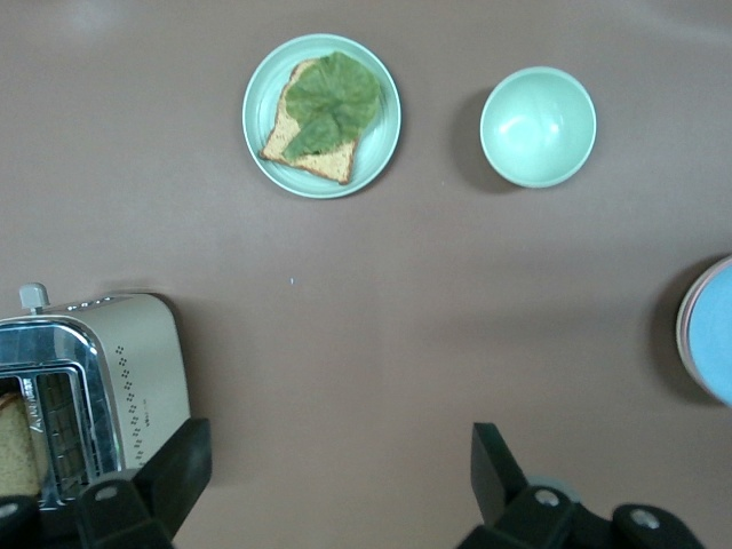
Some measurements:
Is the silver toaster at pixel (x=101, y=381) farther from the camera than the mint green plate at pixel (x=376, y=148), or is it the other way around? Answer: The mint green plate
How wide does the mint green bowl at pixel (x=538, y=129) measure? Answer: Approximately 134 mm
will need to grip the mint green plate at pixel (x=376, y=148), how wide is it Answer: Approximately 200 mm
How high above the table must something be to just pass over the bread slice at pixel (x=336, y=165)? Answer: Approximately 21 mm
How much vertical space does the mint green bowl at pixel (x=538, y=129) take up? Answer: Approximately 37 mm
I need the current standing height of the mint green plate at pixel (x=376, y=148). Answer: Approximately 16 mm
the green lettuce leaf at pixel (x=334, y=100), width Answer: Approximately 114 mm
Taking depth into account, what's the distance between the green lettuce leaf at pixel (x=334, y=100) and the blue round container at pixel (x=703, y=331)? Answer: Approximately 552 mm
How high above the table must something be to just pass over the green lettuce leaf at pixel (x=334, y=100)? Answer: Approximately 34 mm
